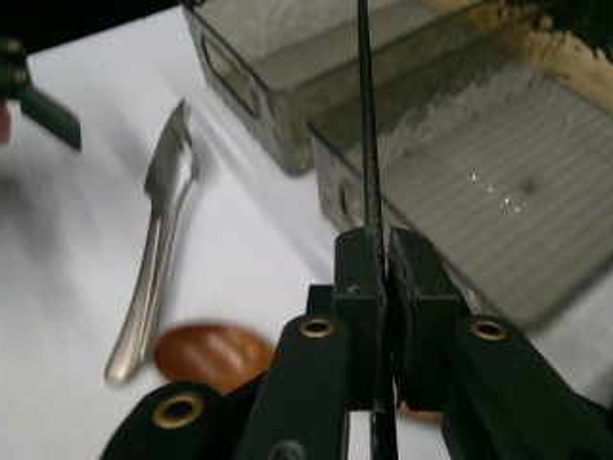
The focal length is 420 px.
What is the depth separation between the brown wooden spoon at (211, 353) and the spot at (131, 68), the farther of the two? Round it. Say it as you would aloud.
nineteen centimetres
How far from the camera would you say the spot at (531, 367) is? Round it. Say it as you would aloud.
six centimetres
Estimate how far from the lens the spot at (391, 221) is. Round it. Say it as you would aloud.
nineteen centimetres
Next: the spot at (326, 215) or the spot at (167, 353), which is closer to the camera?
the spot at (167, 353)
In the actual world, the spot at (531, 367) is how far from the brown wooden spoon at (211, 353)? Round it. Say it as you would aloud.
nineteen centimetres
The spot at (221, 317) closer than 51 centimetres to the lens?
yep
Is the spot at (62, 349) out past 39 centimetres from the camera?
nope
